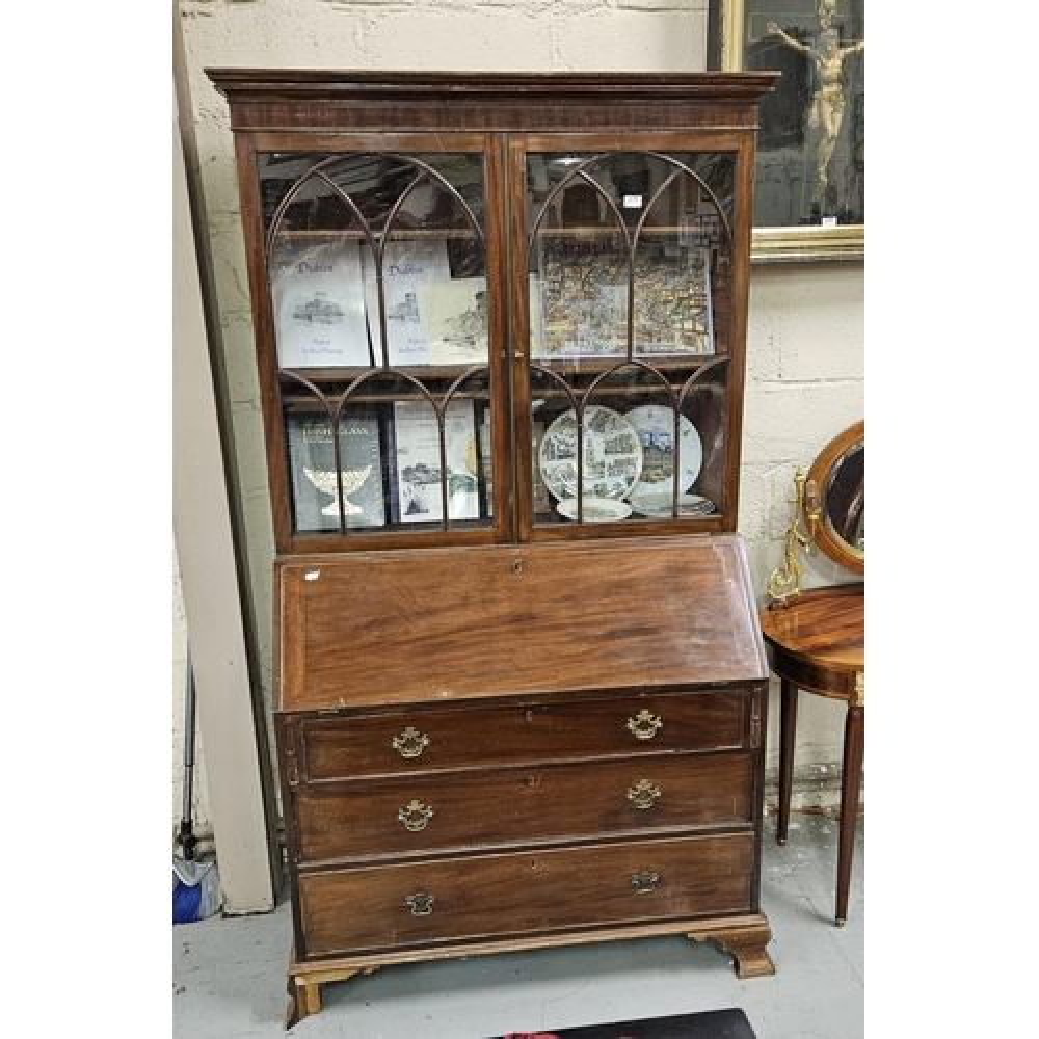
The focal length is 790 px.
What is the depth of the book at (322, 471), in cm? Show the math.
Edges: (321, 411), (321, 532)
Real span ≈ 23.6 cm
Span in the image = 532 − 411 = 121 px
Depth = focal length × real span ÷ span in the image = 790 × 23.6 ÷ 121 = 154.1 cm
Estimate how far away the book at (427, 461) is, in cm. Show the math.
Edges: (424, 401), (424, 522)
Real span ≈ 24.1 cm
Span in the image = 522 − 401 = 121 px
Depth = focal length × real span ÷ span in the image = 790 × 24.1 ÷ 121 = 157.3 cm
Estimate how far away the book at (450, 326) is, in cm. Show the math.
Edges: (454, 279), (454, 364)
Real span ≈ 16.2 cm
Span in the image = 364 − 279 = 85 px
Depth = focal length × real span ÷ span in the image = 790 × 16.2 ÷ 85 = 150.6 cm
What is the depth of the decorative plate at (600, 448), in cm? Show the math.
Edges: (538, 454), (643, 455)
Real span ≈ 21.3 cm
Span in the image = √((643 − 538)² + (455 − 454)²) = 105 px
Depth = focal length × real span ÷ span in the image = 790 × 21.3 ÷ 105 = 160.3 cm
